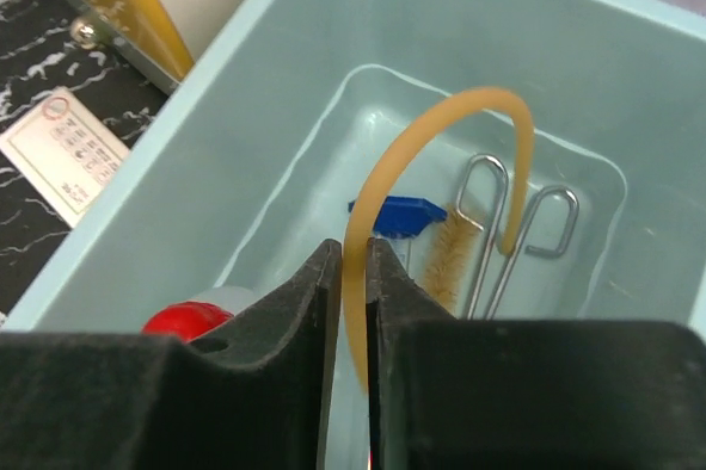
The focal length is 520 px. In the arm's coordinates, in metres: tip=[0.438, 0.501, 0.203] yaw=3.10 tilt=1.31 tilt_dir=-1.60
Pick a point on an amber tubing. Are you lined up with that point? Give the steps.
Amber tubing: pixel (354, 260)
Where the gripper would land if lowered straight down: (351, 250)
Offset right in the image ≈ 0.001 m
Offset up in the image ≈ -0.005 m
Image right, in the arm's axes = (cos(yaw), sin(yaw)) = (cos(3.10), sin(3.10)) = (-0.999, 0.042)
Image up, in the arm's axes = (-sin(yaw), cos(yaw)) = (-0.042, -0.999)
Move = offset right × image right + offset up × image up = 0.001 × (-0.999, 0.042) + (-0.005) × (-0.042, -0.999) = (-0.001, 0.005) m
Target = tip + move = (0.438, 0.501) + (-0.001, 0.005) = (0.437, 0.506) m
Distance to move = √((-0.001)² + 0.005²) = 0.005 m
Lined up (within 0.02 m)? 0.005 < 0.02, so yes
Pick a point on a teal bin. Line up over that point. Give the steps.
Teal bin: pixel (397, 13)
Where the gripper would land if lowered straight down: (351, 250)
Offset right in the image ≈ 0.018 m
Offset up in the image ≈ 0.155 m
Image right, in the arm's axes = (cos(yaw), sin(yaw)) = (cos(3.10), sin(3.10)) = (-0.999, 0.042)
Image up, in the arm's axes = (-sin(yaw), cos(yaw)) = (-0.042, -0.999)
Move = offset right × image right + offset up × image up = 0.018 × (-0.999, 0.042) + 0.155 × (-0.042, -0.999) = (-0.024, -0.154) m
Target = tip + move = (0.438, 0.501) + (-0.024, -0.154) = (0.414, 0.347) m
Distance to move = √((-0.024)² + (-0.154)²) = 0.156 m
Lined up already (within 0.02 m)? 0.156 ≥ 0.02, so no
